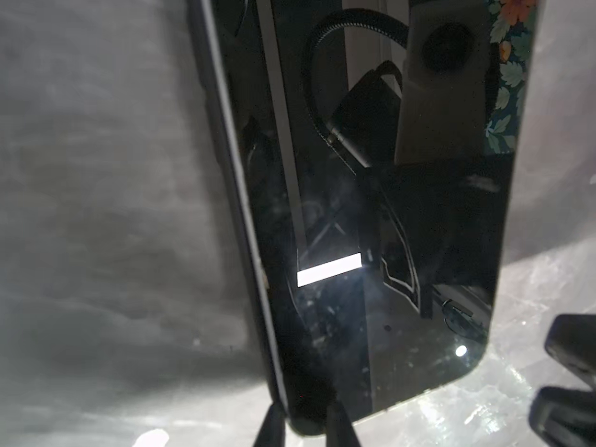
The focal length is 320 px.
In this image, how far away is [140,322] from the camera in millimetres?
81

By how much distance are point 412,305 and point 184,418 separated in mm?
78

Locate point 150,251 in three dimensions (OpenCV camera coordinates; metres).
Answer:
(-0.034, 0.006, 0.075)

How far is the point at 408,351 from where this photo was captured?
0.105 meters

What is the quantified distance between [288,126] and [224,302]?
0.046 meters

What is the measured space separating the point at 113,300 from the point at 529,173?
4.97 inches

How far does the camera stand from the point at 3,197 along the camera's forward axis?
0.063 meters

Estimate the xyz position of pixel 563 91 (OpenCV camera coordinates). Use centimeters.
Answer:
(7.9, -3.7, 9.4)

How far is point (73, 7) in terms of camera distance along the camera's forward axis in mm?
56

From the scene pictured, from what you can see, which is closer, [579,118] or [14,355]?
[14,355]

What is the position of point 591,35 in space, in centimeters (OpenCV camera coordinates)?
(8.4, -5.0, 9.0)

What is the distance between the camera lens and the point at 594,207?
12.0 centimetres

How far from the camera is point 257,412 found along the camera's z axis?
10.6 cm

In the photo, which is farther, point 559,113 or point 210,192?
point 559,113

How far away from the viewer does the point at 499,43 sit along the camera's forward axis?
80 millimetres

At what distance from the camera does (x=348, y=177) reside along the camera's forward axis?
0.262ft

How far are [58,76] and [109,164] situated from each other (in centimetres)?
1.6

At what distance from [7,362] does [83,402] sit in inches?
0.79

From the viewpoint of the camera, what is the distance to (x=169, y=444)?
99 mm

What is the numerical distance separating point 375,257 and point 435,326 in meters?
0.038

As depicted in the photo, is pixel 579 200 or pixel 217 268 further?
pixel 579 200
